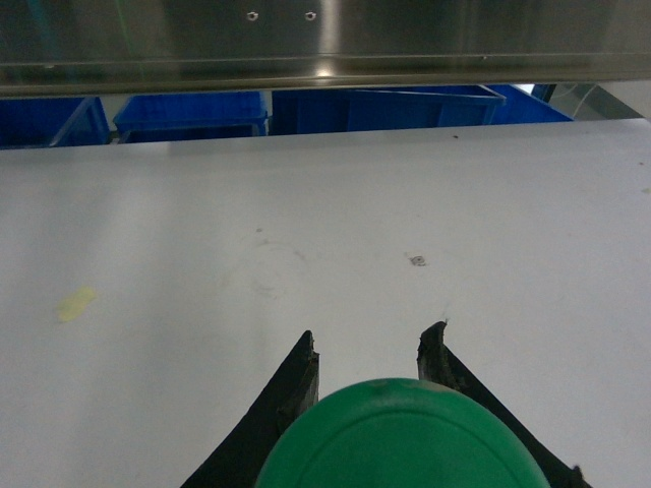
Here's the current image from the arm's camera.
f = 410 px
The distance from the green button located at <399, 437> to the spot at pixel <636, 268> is 443 millimeters.
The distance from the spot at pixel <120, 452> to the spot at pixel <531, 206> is 442 millimeters.
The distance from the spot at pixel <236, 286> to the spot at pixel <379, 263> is 130 millimeters.
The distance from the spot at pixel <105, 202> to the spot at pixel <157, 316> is 165 millimeters.
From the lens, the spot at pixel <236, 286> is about 353 millimeters away.
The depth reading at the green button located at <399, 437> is 63 millimeters.
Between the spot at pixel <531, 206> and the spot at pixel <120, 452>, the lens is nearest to the spot at pixel <120, 452>.
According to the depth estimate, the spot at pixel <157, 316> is 328 millimeters from the camera.
